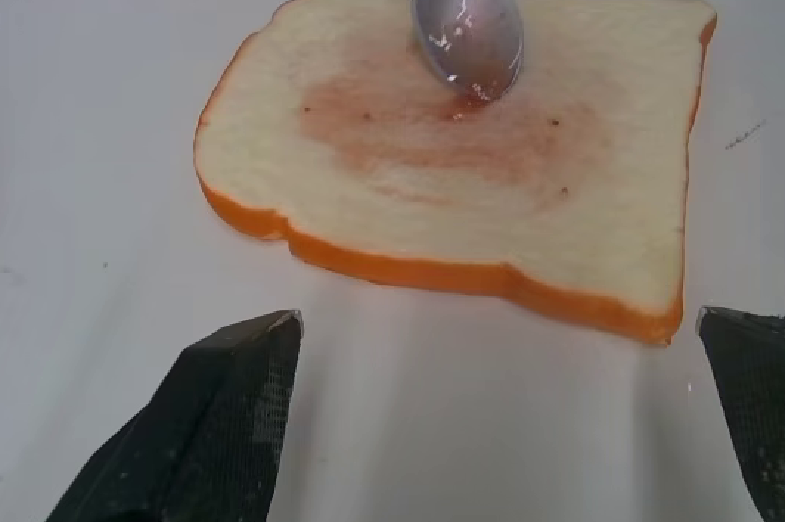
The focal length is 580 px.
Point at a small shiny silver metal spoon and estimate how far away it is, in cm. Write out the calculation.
Location: (467, 22)
Edges: (412, 11), (518, 11)
Span in pixels = 518 − 412 = 106 px
Physical span ≈ 3.1 cm
Distance = focal length × physical span / span in pixels = 580 × 3.1 / 106 = 17.0 cm
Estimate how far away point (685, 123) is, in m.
0.151
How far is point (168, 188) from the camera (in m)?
0.167
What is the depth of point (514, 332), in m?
0.137
